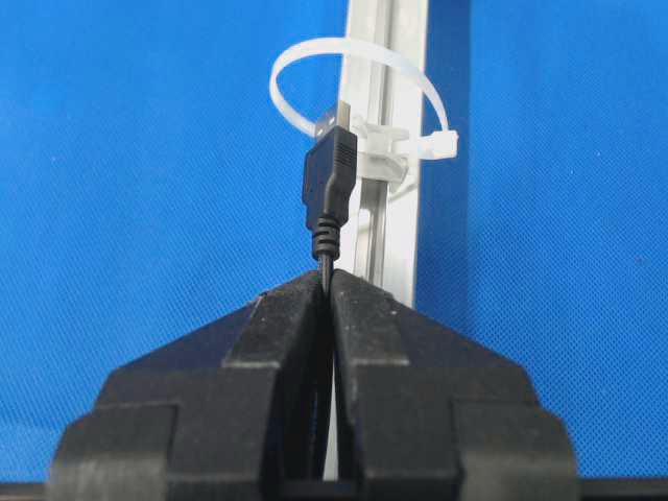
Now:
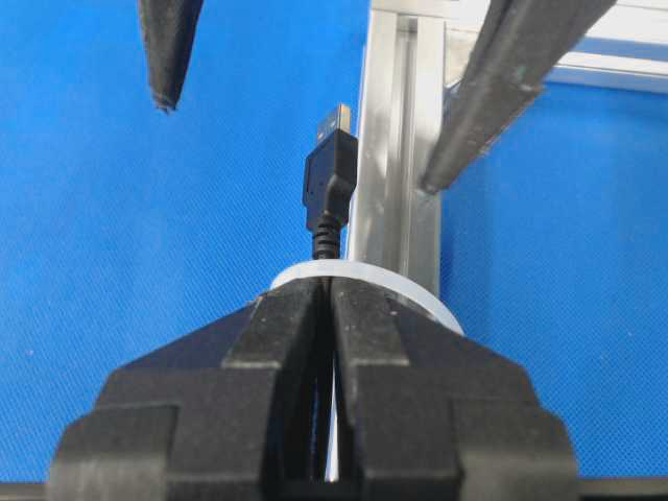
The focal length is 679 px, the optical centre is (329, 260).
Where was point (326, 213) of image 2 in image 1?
moved
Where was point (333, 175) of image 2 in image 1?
moved
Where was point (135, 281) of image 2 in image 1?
[148, 104]
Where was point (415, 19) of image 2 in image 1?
out of view
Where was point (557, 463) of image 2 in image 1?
on the gripper
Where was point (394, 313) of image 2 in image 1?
on the gripper
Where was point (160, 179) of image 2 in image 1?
[170, 21]
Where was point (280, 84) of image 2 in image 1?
out of view
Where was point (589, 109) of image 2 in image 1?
out of view
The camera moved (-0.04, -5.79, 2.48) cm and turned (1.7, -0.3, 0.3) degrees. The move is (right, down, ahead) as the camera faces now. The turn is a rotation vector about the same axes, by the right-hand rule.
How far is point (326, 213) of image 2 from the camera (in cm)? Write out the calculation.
Same point in image 1: it moved, so can't triangulate
Depth by eye ~ 14.7 cm
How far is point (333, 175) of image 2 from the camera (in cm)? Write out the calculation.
Same point in image 1: it moved, so can't triangulate
Depth by eye ~ 14.8 cm
